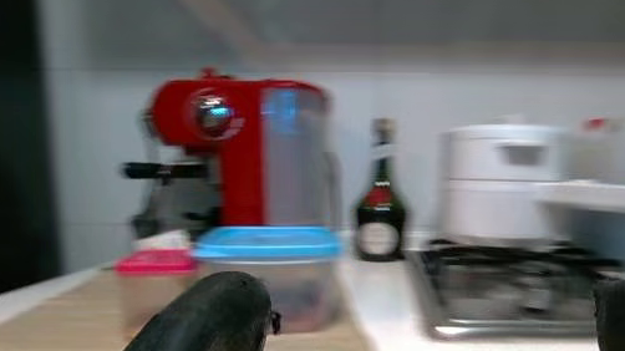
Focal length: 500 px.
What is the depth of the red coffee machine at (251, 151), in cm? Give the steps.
Real size ~ 24.3 cm
Edge pixels: (159, 138), (324, 162)
Size in pixels = sqrt((324 - 159)**2 + (162 - 138)**2) = 167 px
Distance from the camera = focal length * real size / size in pixels = 500 * 24.3 / 167 = 72.8 cm
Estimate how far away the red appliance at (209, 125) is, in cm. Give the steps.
Real size ~ 18.1 cm
Edge pixels: (154, 98), (269, 155)
Size in pixels = sqrt((269 - 154)**2 + (155 - 98)**2) = 128 px
Distance from the camera = focal length * real size / size in pixels = 500 * 18.1 / 128 = 70.7 cm
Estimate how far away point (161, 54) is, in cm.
89.9
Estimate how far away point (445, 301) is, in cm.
51.1
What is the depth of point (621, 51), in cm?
91.2
